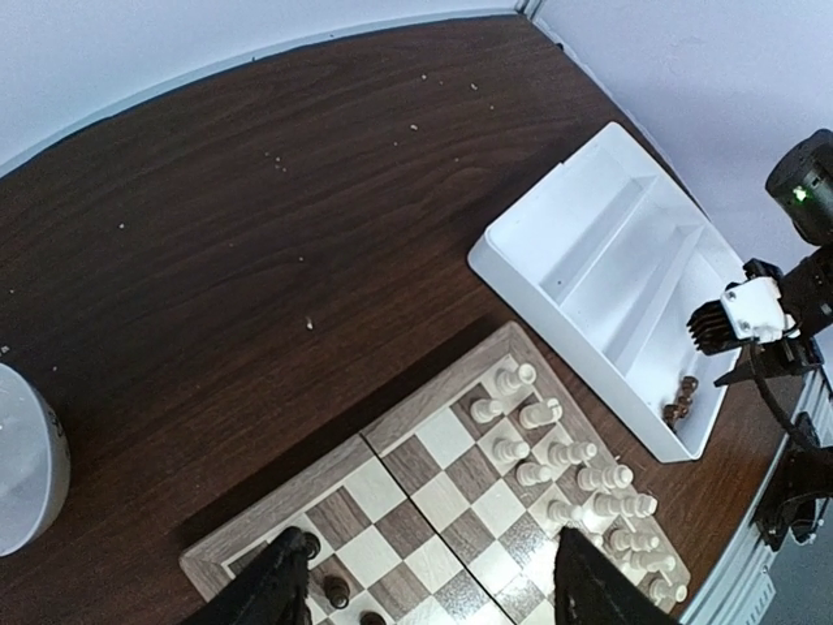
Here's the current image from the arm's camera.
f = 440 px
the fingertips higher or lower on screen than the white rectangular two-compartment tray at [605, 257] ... lower
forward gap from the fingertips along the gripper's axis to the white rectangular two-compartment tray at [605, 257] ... 33.7 cm
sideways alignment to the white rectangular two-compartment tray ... 17.1 cm right
